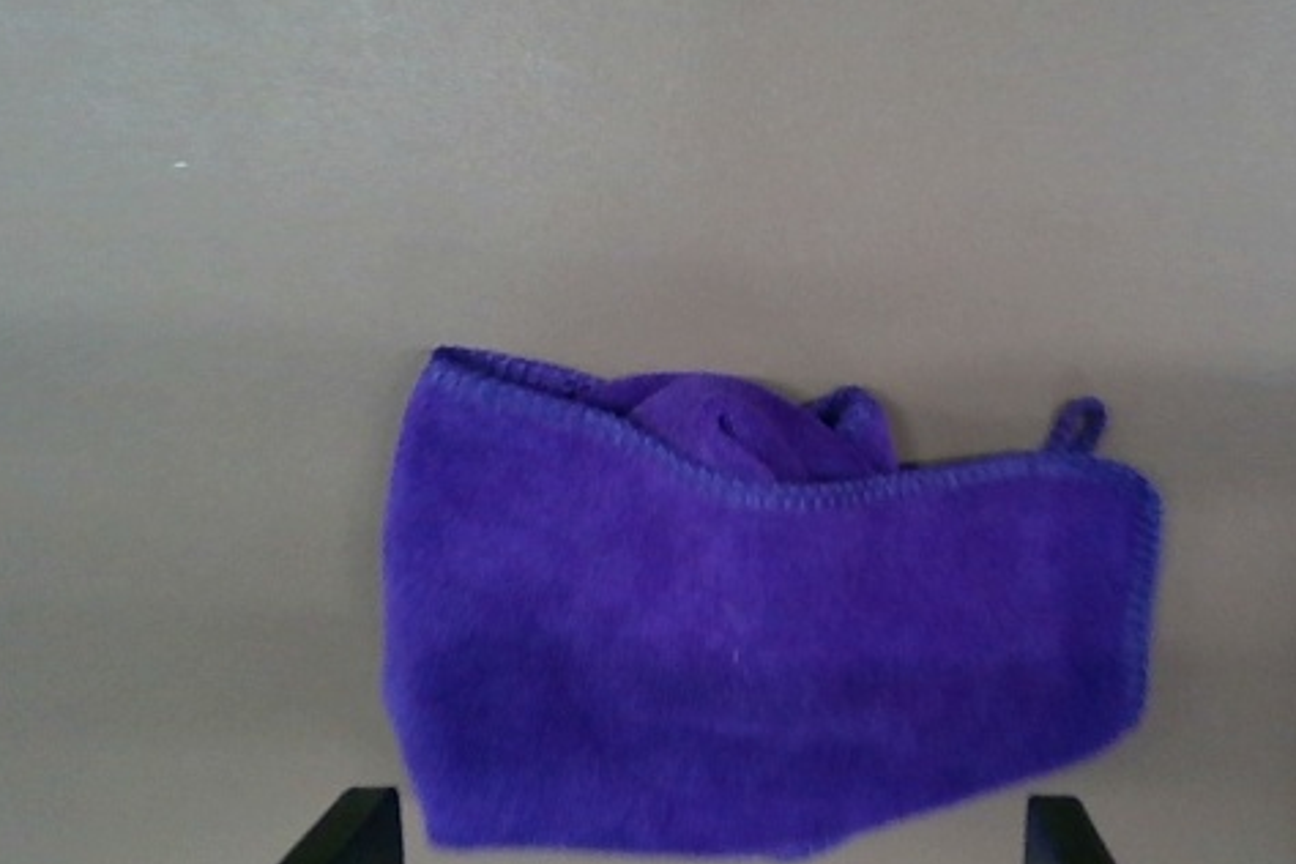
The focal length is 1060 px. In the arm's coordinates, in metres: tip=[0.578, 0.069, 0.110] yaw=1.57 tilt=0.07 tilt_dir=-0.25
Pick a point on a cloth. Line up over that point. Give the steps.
Cloth: at (764, 622)
Where the gripper would land: (750, 618)
Gap right in the picture ≈ 0.003 m
Gap up in the picture ≈ -0.001 m
Picture right, in the arm's axes = (cos(yaw), sin(yaw)) = (cos(1.57), sin(1.57)) = (0.001, 1.000)
Picture up, in the arm's axes = (-sin(yaw), cos(yaw)) = (-1.000, 0.001)
Move = gap right * picture right + gap up * picture up = 0.003 * (0.001, 1.000) + (-0.001) * (-1.000, 0.001) = (0.001, 0.003) m
New position = tip + move = (0.578, 0.069) + (0.001, 0.003) = (0.579, 0.072) m
Length of the move = sqrt(0.001^2 + 0.003^2) = 0.003 m
Lined up to begin with (within 0.02 m)? 0.003 < 0.02, so yes
